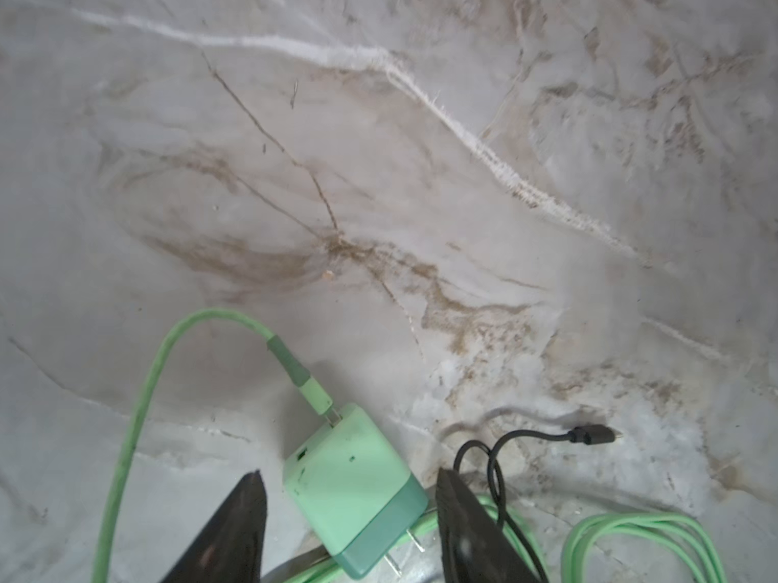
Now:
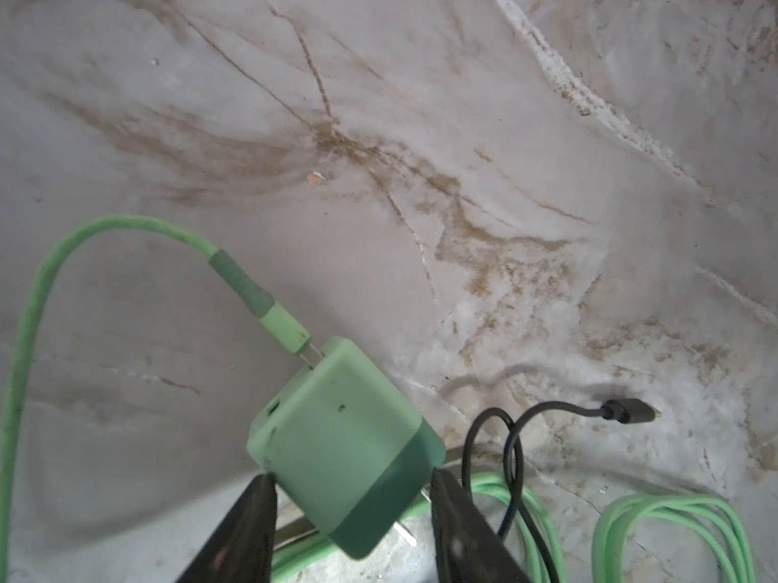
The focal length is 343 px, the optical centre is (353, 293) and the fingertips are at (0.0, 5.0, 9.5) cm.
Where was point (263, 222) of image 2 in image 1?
[292, 311]
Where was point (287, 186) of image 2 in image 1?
[308, 283]
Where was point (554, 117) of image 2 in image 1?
[508, 211]
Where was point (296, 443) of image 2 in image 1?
[318, 482]
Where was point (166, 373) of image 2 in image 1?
[225, 427]
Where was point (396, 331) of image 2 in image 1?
[394, 385]
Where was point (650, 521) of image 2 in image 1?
[624, 538]
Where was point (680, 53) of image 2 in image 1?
[607, 152]
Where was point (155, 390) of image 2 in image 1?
[218, 440]
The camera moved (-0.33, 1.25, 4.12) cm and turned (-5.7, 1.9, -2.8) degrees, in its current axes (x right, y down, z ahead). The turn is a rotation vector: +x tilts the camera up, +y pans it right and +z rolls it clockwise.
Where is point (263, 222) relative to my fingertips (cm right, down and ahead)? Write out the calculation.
Same point in image 1: (292, 311)
Lens distortion: small, but non-square pixels can throw off triangulation
Depth ≈ 11.3 cm
Right of the camera = (x - centre x) · depth / focal length = (263 - 353) · 11.3 / 343 = -3.0 cm
Down from the camera = (y - centre y) · depth / focal length = (222 - 293) · 11.3 / 343 = -2.3 cm
From the fingertips = (right, down, depth) - fingertips = (-3.0, -2.3, 11.3) - (0.0, 5.0, 9.5) = (-3.0, -7.3, 1.8) cm
Would the fingertips close on that exact spot? no
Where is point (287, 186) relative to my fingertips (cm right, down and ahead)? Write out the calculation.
Same point in image 1: (308, 283)
Lens distortion: small, but non-square pixels can throw off triangulation
Depth ≈ 11.5 cm
Right of the camera ≈ -2.2 cm
Down from the camera ≈ -3.4 cm
From the fingertips = (right, down, depth) - fingertips = (-2.2, -3.4, 11.5) - (0.0, 5.0, 9.5) = (-2.2, -8.4, 2.0) cm
Would the fingertips close on that exact spot? no
